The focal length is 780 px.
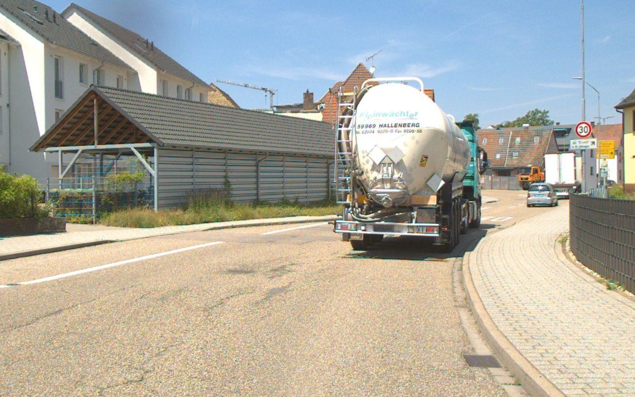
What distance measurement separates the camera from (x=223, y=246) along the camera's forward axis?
66.1 feet

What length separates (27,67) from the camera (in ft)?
130

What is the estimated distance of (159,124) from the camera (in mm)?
29127

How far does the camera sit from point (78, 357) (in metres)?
6.89

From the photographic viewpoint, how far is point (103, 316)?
9.13m

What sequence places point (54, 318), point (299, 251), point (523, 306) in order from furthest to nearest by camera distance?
point (299, 251), point (523, 306), point (54, 318)

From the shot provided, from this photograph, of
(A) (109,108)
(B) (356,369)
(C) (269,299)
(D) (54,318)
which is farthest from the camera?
(A) (109,108)

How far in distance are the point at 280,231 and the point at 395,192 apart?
32.3ft

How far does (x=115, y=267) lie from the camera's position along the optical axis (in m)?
14.7

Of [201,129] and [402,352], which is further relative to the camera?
[201,129]

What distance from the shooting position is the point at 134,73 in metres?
50.2

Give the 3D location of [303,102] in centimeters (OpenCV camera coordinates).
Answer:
(-141, -933, 7972)

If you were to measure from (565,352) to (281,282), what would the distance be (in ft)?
20.9

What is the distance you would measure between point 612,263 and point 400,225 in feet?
17.7

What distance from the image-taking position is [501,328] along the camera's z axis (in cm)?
834

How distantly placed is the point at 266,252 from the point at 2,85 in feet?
86.9

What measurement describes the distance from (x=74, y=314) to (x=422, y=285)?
18.7 ft

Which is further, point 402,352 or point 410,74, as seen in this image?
point 410,74

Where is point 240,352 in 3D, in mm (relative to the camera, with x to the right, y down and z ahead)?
(-731, 1383, 7392)

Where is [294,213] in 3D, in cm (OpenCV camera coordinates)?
(-101, 61, 3460)

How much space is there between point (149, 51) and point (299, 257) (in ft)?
137

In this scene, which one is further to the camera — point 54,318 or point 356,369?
point 54,318

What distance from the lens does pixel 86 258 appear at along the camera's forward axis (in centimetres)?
1626
